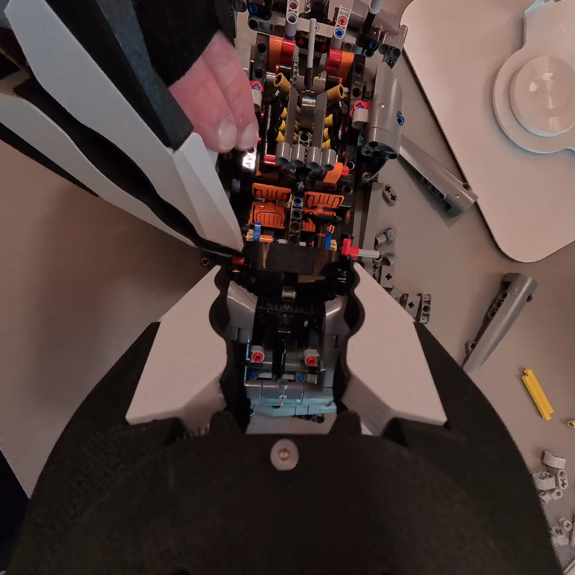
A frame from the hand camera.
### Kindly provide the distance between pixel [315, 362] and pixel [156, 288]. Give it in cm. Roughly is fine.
12 cm.

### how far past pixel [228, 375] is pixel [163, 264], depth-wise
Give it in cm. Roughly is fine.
10 cm.

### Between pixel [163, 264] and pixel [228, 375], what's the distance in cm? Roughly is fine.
13 cm.

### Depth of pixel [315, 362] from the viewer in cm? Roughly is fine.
14 cm.

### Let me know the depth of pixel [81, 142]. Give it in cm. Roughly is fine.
9 cm.

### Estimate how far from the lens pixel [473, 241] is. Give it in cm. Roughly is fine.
19 cm.

